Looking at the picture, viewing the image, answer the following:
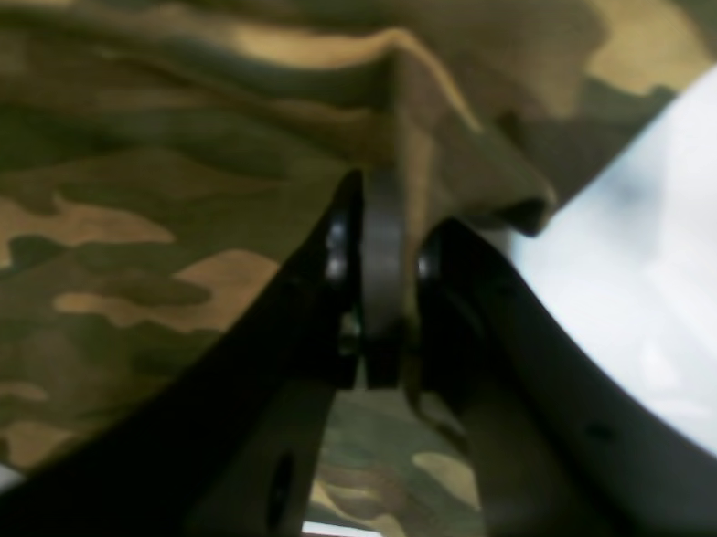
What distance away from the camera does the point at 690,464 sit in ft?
0.165

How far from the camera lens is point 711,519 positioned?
1.76 inches

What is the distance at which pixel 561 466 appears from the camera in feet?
0.174

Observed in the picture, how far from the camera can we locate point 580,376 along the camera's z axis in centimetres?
6.3

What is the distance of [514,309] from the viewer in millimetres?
75

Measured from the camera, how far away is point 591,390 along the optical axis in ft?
0.198

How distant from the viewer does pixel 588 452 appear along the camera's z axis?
0.053 metres

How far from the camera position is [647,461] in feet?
0.167
